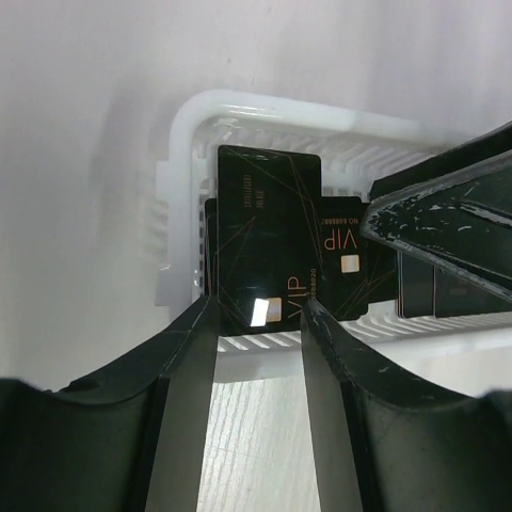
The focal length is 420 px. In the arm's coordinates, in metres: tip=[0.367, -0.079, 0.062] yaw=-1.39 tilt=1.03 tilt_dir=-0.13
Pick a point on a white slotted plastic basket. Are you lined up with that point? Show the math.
White slotted plastic basket: at (361, 146)
Going straight down, the gripper lands at: (212, 306)
Offset right in the picture ~ 0.061 m
Offset up in the picture ~ 0.074 m
Picture right, in the arm's axes = (cos(yaw), sin(yaw)) = (cos(-1.39), sin(-1.39)) = (0.180, -0.984)
Picture up, in the arm's axes = (-sin(yaw), cos(yaw)) = (0.984, 0.180)
Move = offset right * picture right + offset up * picture up = 0.061 * (0.180, -0.984) + 0.074 * (0.984, 0.180) = (0.084, -0.047) m
Goal = tip + move = (0.367, -0.079) + (0.084, -0.047) = (0.451, -0.126) m
Distance to move = sqrt(0.084**2 + (-0.047)**2) = 0.096 m
Lined up (within 0.02 m)? 0.096 >= 0.02, so no
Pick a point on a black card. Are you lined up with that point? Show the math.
Black card: at (458, 298)
Going straight down, the gripper lands at: (212, 306)
Offset right in the picture ~ 0.147 m
Offset up in the picture ~ 0.002 m
Picture right, in the arm's axes = (cos(yaw), sin(yaw)) = (cos(-1.39), sin(-1.39)) = (0.180, -0.984)
Picture up, in the arm's axes = (-sin(yaw), cos(yaw)) = (0.984, 0.180)
Move = offset right * picture right + offset up * picture up = 0.147 * (0.180, -0.984) + 0.002 * (0.984, 0.180) = (0.028, -0.144) m
Goal = tip + move = (0.367, -0.079) + (0.028, -0.144) = (0.395, -0.223) m
Distance to move = sqrt(0.028**2 + (-0.144)**2) = 0.147 m
Lined up (within 0.02 m)? 0.147 >= 0.02, so no
